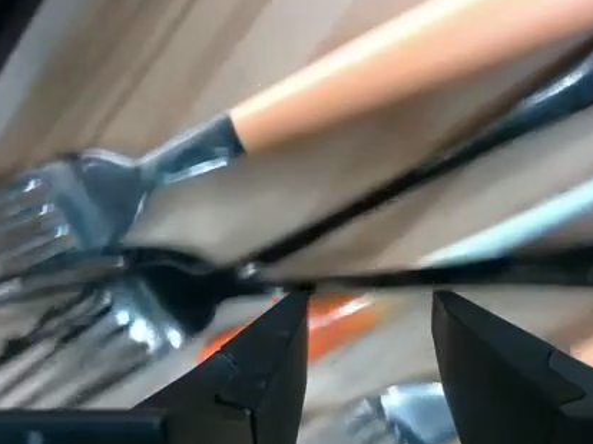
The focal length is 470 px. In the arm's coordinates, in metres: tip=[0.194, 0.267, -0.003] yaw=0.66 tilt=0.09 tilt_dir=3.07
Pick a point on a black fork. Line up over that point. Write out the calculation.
Black fork: pixel (446, 275)
Where the gripper would land: (374, 300)
Error right in the image ≈ 0.018 m
Error up in the image ≈ 0.008 m
Image right, in the arm's axes = (cos(yaw), sin(yaw)) = (cos(0.66), sin(0.66)) = (0.790, 0.613)
Image up, in the arm's axes = (-sin(yaw), cos(yaw)) = (-0.613, 0.790)
Move = error right × image right + error up × image up = 0.018 × (0.790, 0.613) + 0.008 × (-0.613, 0.790) = (0.009, 0.017) m
New position = tip + move = (0.194, 0.267) + (0.009, 0.017) = (0.203, 0.284) m
Distance to move = √(0.009² + 0.017²) = 0.019 m
Lined up already (within 0.02 m)? 0.019 < 0.02, so yes
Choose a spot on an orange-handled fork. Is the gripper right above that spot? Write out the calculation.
Orange-handled fork: pixel (344, 78)
Where the gripper would land: (374, 300)
Error right in the image ≈ -0.007 m
Error up in the image ≈ 0.053 m
Image right, in the arm's axes = (cos(yaw), sin(yaw)) = (cos(0.66), sin(0.66)) = (0.790, 0.613)
Image up, in the arm's axes = (-sin(yaw), cos(yaw)) = (-0.613, 0.790)
Move = error right × image right + error up × image up = -0.007 × (0.790, 0.613) + 0.053 × (-0.613, 0.790) = (-0.038, 0.038) m
New position = tip + move = (0.194, 0.267) + (-0.038, 0.038) = (0.156, 0.305) m
Distance to move = √((-0.038)² + 0.038²) = 0.054 m
Lined up (within 0.02 m)? 0.054 ≥ 0.02, so no
